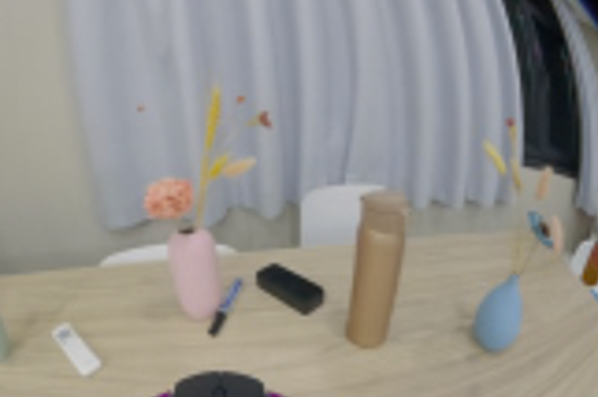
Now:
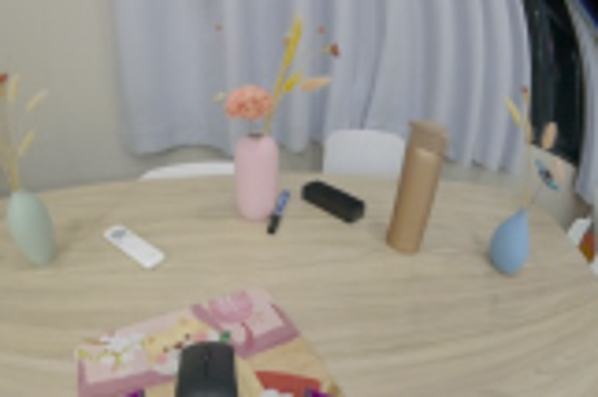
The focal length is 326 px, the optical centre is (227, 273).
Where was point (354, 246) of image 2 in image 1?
[306, 345]
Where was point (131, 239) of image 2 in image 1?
[74, 341]
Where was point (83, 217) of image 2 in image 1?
[40, 309]
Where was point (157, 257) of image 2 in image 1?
[94, 365]
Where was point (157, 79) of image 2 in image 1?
[123, 151]
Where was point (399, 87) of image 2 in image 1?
[379, 133]
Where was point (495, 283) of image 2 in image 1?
[479, 367]
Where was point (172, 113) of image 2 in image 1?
[142, 185]
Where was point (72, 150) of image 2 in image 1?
[50, 224]
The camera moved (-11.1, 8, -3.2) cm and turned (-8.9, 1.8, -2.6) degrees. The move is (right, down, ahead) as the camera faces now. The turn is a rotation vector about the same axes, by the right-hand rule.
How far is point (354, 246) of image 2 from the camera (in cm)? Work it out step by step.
Match in image 1: (306, 345)
Lens distortion: too large to triangulate
Depth by eye ≈ 50.0 cm
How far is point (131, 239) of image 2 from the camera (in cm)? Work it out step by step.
Match in image 1: (74, 341)
Lens distortion: too large to triangulate
Depth by eye ≈ 52.1 cm
